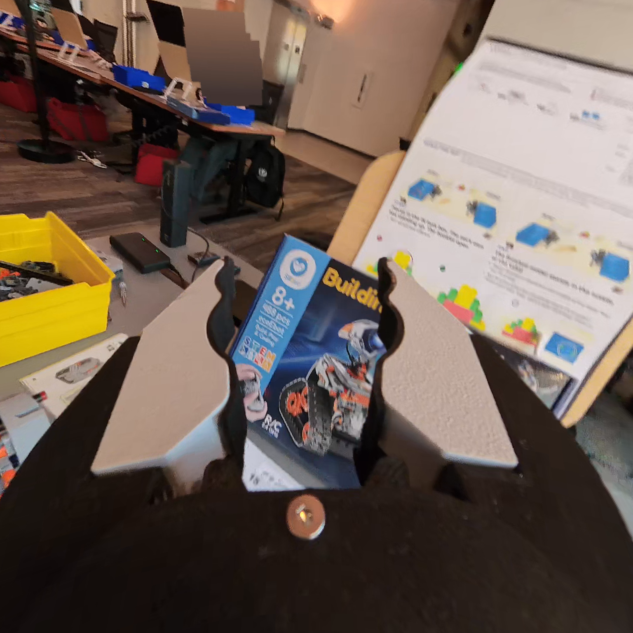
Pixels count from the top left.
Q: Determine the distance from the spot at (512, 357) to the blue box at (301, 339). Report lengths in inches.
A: I'd say 8.3 inches.
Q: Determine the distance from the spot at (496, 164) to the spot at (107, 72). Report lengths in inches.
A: I'd say 138.1 inches.
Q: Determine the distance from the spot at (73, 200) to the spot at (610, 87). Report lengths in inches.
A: I'd say 106.7 inches.
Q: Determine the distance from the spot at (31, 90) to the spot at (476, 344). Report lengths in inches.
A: I'd say 193.2 inches.
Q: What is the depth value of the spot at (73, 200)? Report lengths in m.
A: The depth is 2.137 metres.
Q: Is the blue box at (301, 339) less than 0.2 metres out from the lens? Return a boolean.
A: False
